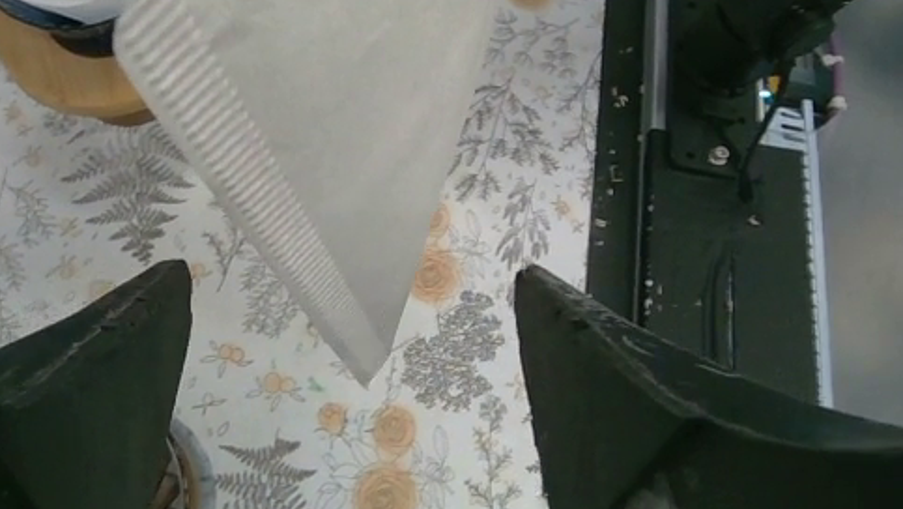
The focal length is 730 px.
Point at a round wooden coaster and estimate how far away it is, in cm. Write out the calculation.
Location: (79, 87)
Edge pixels: (52, 109), (76, 54)
Apparent size = √((76 - 52)² + (109 - 54)²) = 60 px
Real size ≈ 3.2 cm
Depth = focal length × real size / apparent size = 730 × 3.2 / 60 = 38.9 cm
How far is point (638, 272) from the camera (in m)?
0.517
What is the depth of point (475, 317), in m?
0.493
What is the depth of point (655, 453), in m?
0.082
